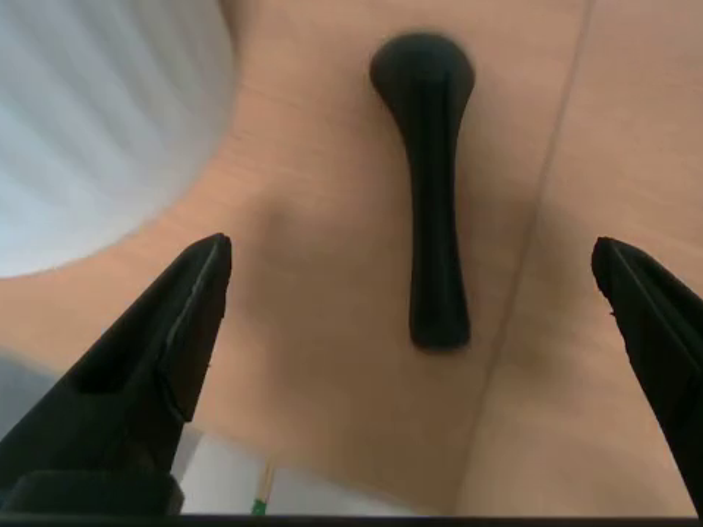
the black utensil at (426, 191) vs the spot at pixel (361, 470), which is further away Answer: black utensil at (426, 191)
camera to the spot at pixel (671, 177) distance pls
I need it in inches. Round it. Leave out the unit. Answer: 8
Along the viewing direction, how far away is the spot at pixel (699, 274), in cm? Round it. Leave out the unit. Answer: 19
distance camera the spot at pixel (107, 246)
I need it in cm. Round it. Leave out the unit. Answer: 20
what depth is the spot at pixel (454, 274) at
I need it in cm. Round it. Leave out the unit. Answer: 19
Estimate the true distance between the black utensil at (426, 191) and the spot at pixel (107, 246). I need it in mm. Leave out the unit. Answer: 134
